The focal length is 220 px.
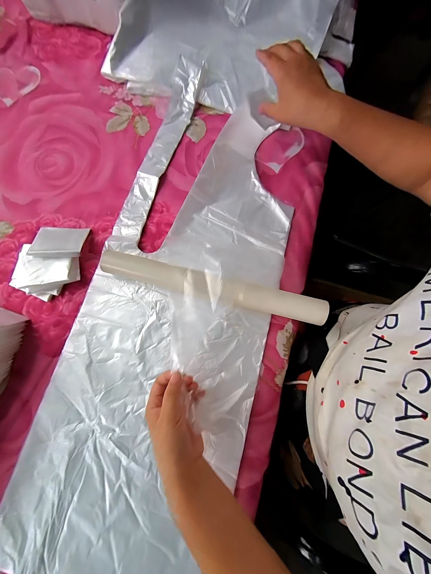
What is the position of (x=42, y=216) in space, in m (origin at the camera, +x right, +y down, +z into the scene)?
(-0.327, -0.134, 0.409)

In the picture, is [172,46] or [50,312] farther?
[172,46]

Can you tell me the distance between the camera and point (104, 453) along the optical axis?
31.3 centimetres

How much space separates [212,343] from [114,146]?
0.433 meters

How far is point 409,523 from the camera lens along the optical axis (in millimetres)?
159

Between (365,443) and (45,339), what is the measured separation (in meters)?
0.447

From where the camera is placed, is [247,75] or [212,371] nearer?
[212,371]

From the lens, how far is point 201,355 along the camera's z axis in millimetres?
343

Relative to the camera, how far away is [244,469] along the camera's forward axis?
30.6 centimetres

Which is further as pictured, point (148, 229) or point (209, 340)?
point (148, 229)

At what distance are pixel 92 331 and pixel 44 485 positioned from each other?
214 millimetres

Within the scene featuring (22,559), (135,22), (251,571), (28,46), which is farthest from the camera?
(28,46)

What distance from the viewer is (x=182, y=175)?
1.386ft

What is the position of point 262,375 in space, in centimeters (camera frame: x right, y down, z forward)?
(7.3, 13.7, 33.6)

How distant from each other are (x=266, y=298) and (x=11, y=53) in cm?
80.1

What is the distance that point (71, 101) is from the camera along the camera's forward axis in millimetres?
464

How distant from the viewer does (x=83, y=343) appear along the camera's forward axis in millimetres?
348

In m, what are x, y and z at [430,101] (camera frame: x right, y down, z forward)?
(0.669, -0.578, 0.675)

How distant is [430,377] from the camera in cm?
17.8

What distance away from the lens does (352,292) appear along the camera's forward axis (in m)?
0.534

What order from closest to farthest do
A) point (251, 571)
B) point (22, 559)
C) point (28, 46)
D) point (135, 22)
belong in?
point (251, 571), point (22, 559), point (135, 22), point (28, 46)

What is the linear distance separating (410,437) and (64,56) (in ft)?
2.889

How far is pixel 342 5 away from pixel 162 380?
0.818 m
